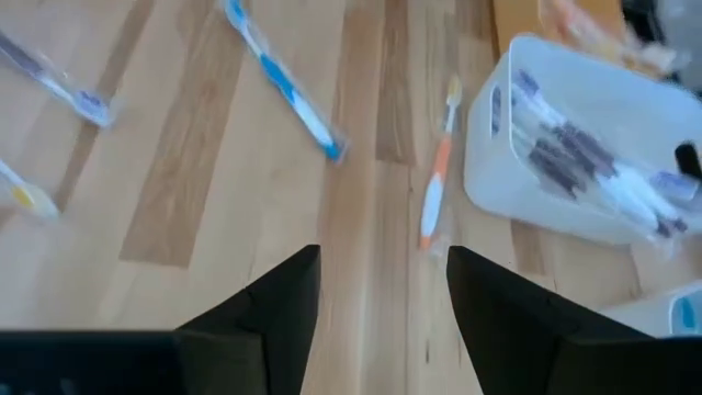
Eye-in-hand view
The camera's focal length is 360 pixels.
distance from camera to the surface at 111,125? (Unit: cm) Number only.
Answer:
27.7
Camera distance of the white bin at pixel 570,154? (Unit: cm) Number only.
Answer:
30.9
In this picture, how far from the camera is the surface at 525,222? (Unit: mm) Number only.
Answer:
323
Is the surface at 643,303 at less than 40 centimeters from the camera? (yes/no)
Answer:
Yes
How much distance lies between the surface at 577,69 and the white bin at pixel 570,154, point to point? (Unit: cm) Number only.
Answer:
7.6
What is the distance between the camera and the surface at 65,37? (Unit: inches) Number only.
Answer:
11.7
